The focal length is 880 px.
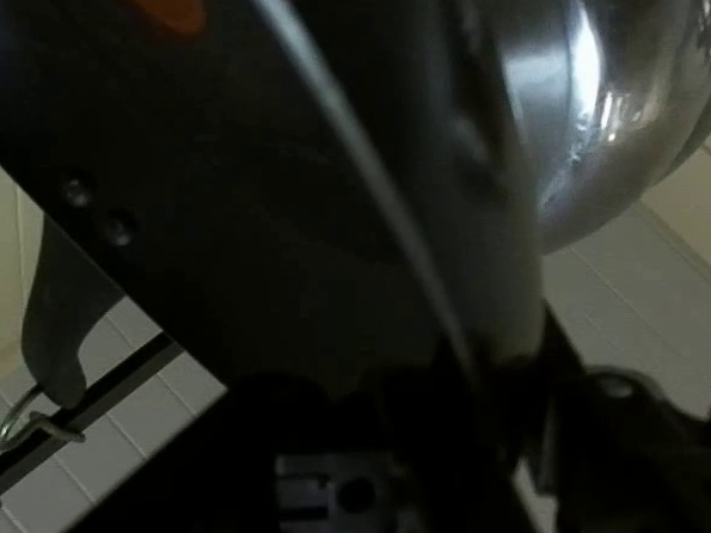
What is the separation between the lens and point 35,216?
85.7 centimetres

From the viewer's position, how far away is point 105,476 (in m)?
1.079

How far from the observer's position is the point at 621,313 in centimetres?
145.9

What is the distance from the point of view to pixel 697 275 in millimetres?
1530

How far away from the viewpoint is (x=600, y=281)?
4.842 ft

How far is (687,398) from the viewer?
142.5 cm

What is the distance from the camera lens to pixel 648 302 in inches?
58.31
